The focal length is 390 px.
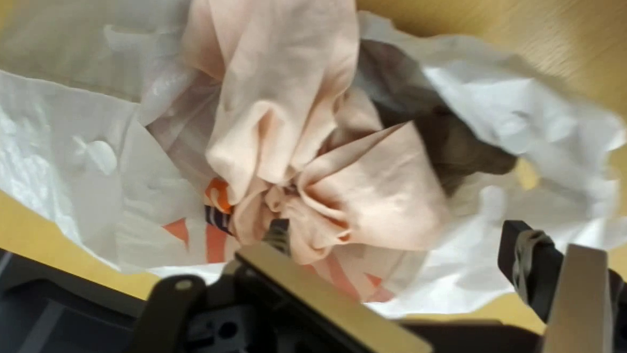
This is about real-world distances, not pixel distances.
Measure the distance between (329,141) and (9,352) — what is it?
771 millimetres

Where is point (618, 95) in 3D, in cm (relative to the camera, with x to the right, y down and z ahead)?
(24.9, -6.6, 31.5)

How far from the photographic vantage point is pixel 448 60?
208 mm

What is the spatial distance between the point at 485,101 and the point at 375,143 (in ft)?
0.251

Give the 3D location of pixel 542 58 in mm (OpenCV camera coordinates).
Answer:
(177, -91, 300)

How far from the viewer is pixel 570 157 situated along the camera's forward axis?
0.198 m

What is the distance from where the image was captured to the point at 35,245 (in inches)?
21.12

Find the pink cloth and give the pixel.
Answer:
(309, 122)

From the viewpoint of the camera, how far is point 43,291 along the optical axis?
0.775 meters

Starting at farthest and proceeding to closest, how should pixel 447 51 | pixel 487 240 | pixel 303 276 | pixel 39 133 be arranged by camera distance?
pixel 487 240, pixel 447 51, pixel 39 133, pixel 303 276

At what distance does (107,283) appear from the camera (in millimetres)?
597

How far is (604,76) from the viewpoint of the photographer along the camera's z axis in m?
0.305

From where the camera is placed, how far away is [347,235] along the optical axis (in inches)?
10.48

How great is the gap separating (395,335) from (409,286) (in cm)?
19.2

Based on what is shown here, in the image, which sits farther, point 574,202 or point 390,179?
point 390,179

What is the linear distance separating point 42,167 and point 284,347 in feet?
0.559

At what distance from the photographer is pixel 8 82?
0.195 meters

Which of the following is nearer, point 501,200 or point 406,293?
point 501,200
